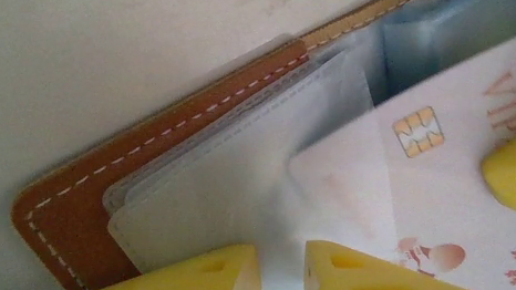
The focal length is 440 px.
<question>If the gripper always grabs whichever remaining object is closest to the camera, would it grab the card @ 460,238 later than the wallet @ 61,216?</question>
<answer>Yes.</answer>
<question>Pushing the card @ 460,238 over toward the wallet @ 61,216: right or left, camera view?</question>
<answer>Left.</answer>
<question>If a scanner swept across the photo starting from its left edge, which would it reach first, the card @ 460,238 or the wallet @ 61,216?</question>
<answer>The wallet.</answer>
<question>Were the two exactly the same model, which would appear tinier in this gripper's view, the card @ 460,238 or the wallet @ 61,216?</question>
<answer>The card.</answer>
